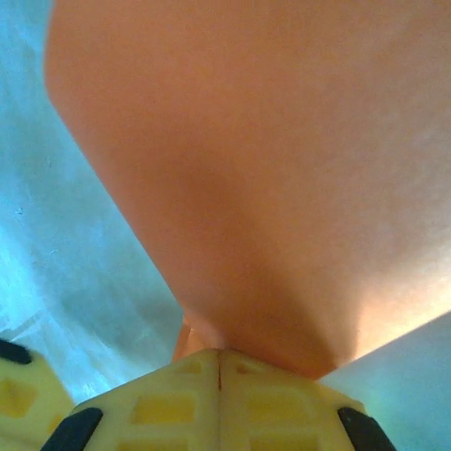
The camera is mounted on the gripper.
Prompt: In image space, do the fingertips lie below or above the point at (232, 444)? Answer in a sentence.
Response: The fingertips appear above the point at (232, 444) in the picture.

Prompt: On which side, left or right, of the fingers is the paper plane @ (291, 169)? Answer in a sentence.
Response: Pretty sure it's right.

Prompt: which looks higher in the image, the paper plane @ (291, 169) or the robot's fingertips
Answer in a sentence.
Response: In the image, the paper plane @ (291, 169) appears higher than the robot's fingertips.

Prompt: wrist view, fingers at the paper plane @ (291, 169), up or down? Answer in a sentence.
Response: The gripper should go up.

